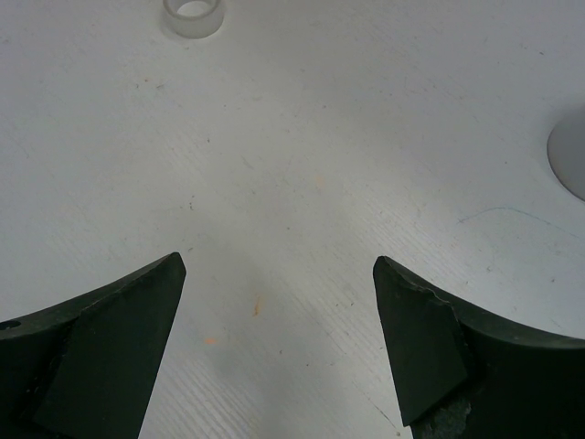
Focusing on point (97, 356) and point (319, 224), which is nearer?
point (97, 356)

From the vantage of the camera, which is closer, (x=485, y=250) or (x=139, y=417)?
(x=139, y=417)

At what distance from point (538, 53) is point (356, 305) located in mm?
291

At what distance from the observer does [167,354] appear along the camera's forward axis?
0.24 meters

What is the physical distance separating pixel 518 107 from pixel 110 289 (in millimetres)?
343

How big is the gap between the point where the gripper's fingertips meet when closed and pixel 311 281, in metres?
0.11

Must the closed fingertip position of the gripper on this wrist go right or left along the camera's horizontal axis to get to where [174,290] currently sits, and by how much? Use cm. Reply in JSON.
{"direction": "left", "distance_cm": 4.0}

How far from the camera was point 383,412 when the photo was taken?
9.05 inches

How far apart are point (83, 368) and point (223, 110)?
0.25 meters

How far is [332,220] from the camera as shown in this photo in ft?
0.88

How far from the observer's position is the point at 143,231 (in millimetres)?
261

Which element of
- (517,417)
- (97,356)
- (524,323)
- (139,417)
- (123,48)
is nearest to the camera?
(517,417)

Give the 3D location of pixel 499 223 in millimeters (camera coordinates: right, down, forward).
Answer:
(159, -1, 273)

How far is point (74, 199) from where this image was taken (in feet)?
0.88

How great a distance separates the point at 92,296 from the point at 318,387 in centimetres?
17.6

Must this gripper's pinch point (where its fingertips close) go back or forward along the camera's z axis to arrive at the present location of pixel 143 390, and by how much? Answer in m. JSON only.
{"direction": "back", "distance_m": 0.038}

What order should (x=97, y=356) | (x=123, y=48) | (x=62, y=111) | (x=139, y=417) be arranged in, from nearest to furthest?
(x=97, y=356)
(x=139, y=417)
(x=62, y=111)
(x=123, y=48)

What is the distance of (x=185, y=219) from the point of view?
0.870ft

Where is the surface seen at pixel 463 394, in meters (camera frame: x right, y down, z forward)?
(0.036, 0.035, 0.074)

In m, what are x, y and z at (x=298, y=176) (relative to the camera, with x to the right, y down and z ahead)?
(0.004, -0.037, 0.279)

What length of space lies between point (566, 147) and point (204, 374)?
1.088 feet

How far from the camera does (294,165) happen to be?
0.28 metres

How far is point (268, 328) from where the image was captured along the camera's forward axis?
0.24 metres

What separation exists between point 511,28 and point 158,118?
13.11 inches

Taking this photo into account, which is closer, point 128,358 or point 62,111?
point 128,358

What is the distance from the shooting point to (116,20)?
1.048 feet

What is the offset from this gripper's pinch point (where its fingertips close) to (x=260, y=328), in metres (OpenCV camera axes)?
(-0.016, 0.054, 0.094)
